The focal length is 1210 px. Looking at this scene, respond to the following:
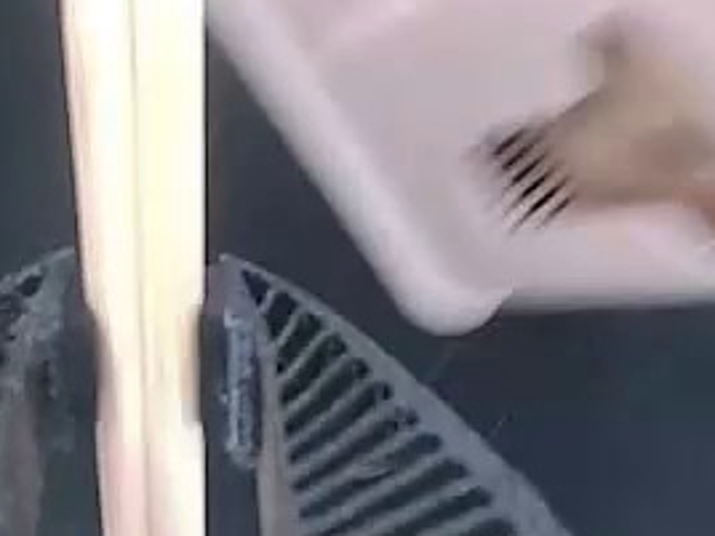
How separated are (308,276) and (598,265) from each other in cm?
8.0

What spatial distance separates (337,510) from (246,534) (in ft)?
0.592

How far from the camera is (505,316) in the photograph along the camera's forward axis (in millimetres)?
321

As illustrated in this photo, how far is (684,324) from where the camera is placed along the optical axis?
1.133 feet

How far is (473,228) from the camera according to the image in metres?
0.275

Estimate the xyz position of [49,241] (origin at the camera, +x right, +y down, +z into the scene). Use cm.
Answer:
(-7.0, -0.6, 27.1)

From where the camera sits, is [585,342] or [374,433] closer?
[374,433]

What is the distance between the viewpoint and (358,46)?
259 mm

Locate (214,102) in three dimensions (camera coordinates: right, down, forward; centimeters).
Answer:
(-3.4, -4.0, 28.9)

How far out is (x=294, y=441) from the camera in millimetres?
107

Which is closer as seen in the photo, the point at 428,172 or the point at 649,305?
the point at 428,172

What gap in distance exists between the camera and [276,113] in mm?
296

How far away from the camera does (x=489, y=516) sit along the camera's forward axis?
0.321 feet

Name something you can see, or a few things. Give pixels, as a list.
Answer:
- basket (540, 14)

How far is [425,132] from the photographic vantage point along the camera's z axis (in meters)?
0.260

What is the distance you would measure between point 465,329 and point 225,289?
19.1 cm

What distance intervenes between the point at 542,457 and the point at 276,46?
126 millimetres
